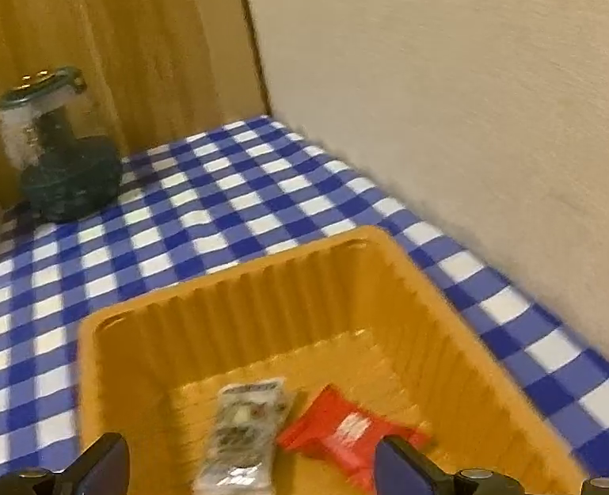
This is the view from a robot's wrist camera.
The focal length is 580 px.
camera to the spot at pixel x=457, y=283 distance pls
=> The spot at pixel x=457, y=283 sits about 439 mm away.
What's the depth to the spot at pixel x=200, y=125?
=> Approximately 786 mm.
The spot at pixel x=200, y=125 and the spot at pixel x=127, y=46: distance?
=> Roughly 151 mm in a straight line.
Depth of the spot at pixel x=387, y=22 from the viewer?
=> 463 mm, roughly.
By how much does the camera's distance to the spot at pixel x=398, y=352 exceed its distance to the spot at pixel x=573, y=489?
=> The spot at pixel x=398, y=352 is 155 mm farther back.
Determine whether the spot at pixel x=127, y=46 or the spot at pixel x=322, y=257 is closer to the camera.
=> The nearer one is the spot at pixel x=322, y=257.
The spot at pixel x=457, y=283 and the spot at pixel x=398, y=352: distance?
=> Around 100 mm, point to point.
